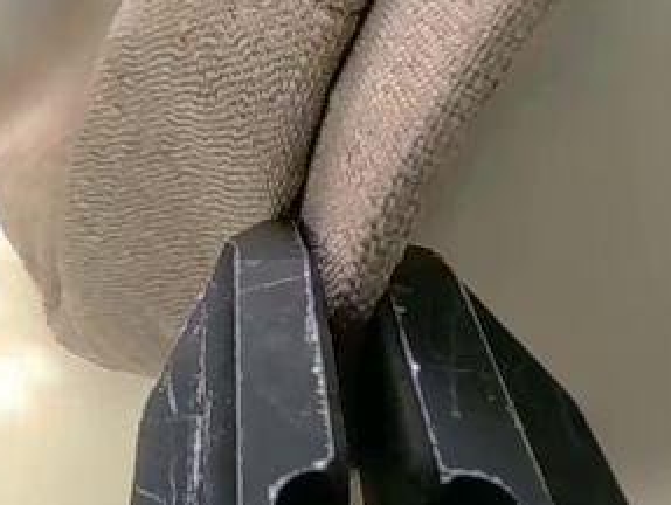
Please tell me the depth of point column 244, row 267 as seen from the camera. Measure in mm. 80 mm
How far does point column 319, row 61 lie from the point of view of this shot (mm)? 90 mm
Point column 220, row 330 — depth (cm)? 7.1 cm
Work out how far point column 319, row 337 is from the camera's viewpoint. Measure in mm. 70 mm
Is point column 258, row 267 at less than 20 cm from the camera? yes
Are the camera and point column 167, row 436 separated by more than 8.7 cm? no
